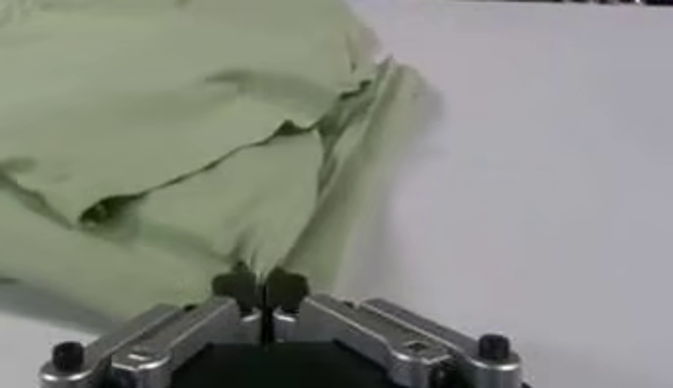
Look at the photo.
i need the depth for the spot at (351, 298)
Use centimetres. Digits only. 24.5
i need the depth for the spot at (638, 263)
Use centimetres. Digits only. 26.8
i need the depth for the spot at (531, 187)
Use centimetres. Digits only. 30.5
